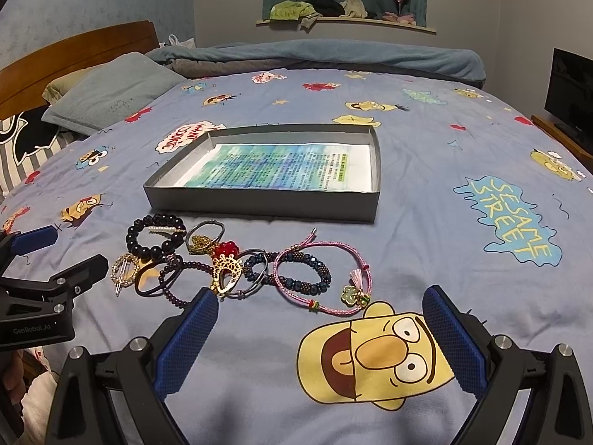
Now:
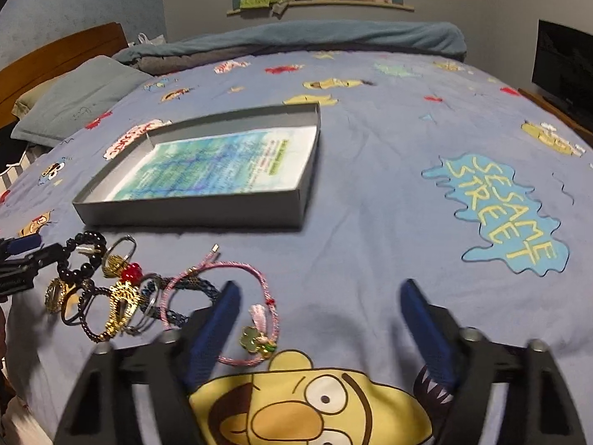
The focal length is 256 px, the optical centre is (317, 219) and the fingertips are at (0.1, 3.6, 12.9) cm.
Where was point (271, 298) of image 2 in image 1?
[366, 264]
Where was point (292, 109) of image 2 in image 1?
[348, 128]
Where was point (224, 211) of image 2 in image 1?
[311, 205]
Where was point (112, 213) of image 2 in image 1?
[188, 199]
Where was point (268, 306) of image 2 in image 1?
[364, 271]
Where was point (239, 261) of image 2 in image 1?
[334, 241]
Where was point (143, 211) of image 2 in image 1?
[227, 199]
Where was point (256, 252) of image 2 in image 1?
[345, 235]
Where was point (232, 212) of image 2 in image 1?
[318, 206]
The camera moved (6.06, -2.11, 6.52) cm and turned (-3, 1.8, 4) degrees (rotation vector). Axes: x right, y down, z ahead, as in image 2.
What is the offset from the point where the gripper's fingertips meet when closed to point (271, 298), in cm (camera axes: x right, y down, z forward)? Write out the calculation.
Same point in image 1: (366, 264)
Lens distortion: small
Without the rotation = (366, 264) rotated by (3, -1.8, -4) degrees = (360, 247)
Shift in x = 360 - 271 = 89 px
Pixels from centre = 360 - 317 = 43 px
Depth = (focal length × move right - pixels from centre × move ahead) / shift = (256 × 6.06 - 43 × 6.52) / 89 = (1551.36 - 280.36) / 89 = 1271 / 89 = 14.3 cm
Right of the camera ≈ -2.7 cm
Down from the camera ≈ 4.6 cm
From the fingertips = (right, down, depth) - fingertips = (-2.7, 4.6, 14.3) - (0.1, 3.6, 12.9) = (-2.8, 1.0, 1.4) cm
Between the fingers? maybe
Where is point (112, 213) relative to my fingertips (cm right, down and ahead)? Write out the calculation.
Same point in image 1: (188, 199)
Lens distortion: too large to triangulate
Depth ≈ 19.8 cm
Right of the camera ≈ -20.9 cm
Down from the camera ≈ -0.6 cm
From the fingertips = (right, down, depth) - fingertips = (-20.9, -0.6, 19.8) - (0.1, 3.6, 12.9) = (-21.0, -4.2, 6.9) cm
Between the fingers? no
